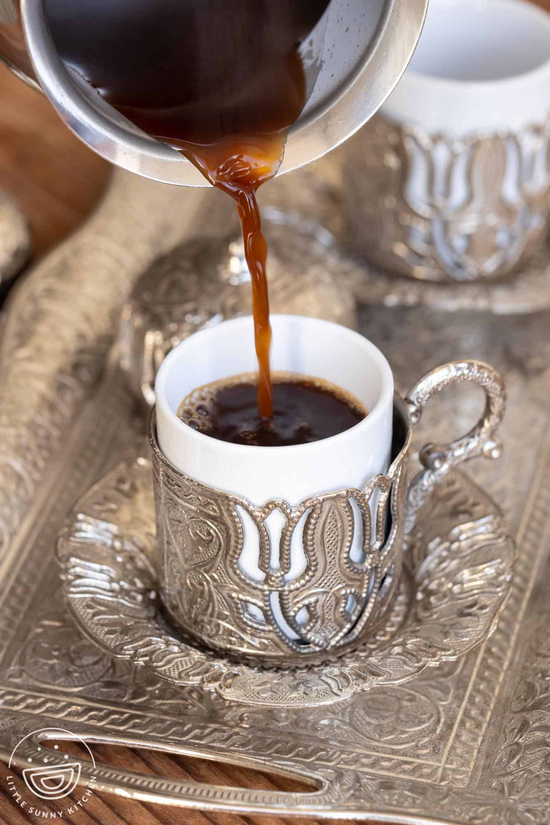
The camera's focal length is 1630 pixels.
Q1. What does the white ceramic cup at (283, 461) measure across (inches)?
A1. 2.4 in.

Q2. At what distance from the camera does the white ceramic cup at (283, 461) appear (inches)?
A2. 15.5 in.

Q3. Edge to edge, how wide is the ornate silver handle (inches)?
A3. 1.1 in.

